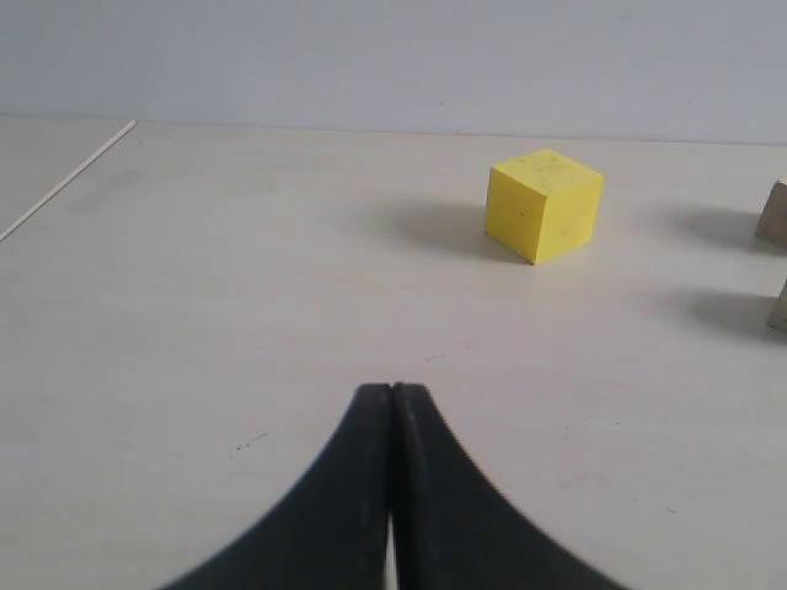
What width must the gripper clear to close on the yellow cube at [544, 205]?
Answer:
around 8.5 cm
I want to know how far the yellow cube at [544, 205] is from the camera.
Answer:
around 42.8 cm
